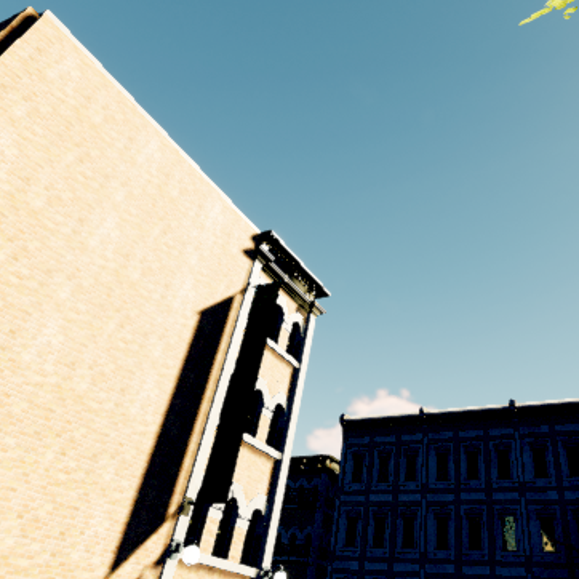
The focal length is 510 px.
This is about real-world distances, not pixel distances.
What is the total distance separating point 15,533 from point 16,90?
278 inches

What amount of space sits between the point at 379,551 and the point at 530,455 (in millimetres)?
8893

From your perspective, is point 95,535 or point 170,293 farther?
point 170,293

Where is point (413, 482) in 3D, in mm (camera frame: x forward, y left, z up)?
(28018, -6736, -9948)

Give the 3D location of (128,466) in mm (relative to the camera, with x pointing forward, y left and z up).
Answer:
(10575, 2782, -3092)

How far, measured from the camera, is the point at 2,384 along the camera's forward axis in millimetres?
8919

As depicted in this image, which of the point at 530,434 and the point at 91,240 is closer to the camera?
the point at 91,240

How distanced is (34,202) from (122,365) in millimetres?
3364

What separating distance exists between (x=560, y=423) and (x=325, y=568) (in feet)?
50.6

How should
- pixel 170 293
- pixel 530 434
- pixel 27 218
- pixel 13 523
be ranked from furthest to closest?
1. pixel 530 434
2. pixel 170 293
3. pixel 27 218
4. pixel 13 523

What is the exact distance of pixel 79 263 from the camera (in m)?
10.2

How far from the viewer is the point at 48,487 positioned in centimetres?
936

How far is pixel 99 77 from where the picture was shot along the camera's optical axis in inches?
432

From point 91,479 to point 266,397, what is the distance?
5108 millimetres

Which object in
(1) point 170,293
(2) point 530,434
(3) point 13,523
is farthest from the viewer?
(2) point 530,434

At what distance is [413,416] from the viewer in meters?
29.1

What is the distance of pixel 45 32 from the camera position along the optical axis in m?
10.1

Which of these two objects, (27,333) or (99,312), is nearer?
(27,333)

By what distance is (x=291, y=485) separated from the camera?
33335 mm

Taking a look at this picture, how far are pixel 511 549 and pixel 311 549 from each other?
11076 millimetres

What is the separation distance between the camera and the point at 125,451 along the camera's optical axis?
1055 cm

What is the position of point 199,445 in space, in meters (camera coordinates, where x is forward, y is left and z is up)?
(12.01, 1.78, -3.19)

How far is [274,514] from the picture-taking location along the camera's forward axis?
1369 cm
